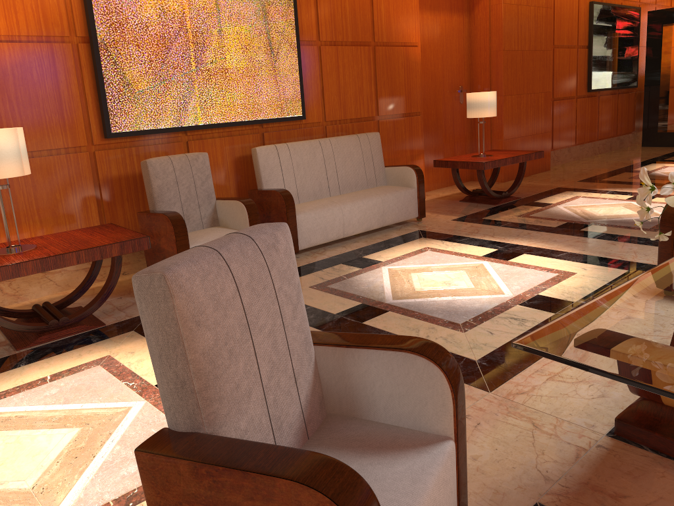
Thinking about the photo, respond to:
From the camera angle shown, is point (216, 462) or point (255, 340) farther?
point (255, 340)

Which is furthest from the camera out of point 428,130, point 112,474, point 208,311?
point 428,130

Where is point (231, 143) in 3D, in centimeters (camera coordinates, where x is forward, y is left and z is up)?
(533, 96, 78)

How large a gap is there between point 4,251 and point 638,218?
17.4ft

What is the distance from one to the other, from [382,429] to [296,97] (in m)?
4.46

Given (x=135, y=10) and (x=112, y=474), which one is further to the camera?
(x=135, y=10)

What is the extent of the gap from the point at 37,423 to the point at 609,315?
241 centimetres

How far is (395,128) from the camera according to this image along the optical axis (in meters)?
6.78

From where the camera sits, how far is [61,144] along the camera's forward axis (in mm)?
4343

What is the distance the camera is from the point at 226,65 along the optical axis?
5.13 metres

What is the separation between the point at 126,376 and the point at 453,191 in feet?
18.5

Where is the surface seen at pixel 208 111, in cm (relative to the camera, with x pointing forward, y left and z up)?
(507, 112, 103)

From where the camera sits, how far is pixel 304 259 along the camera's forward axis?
4935 millimetres

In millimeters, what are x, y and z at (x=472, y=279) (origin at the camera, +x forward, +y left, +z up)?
(4117, -959, -353)

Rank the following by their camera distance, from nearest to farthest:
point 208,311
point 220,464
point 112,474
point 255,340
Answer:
point 220,464 → point 208,311 → point 255,340 → point 112,474

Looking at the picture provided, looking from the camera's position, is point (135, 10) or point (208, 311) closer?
point (208, 311)

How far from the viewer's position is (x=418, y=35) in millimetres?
6911

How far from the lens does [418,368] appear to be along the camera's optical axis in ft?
5.39

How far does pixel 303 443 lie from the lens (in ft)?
5.34

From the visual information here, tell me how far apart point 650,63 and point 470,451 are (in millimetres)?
11026

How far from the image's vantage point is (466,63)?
8.17 meters

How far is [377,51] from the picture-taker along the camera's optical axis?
6446 mm

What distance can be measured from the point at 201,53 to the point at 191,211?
4.65 ft
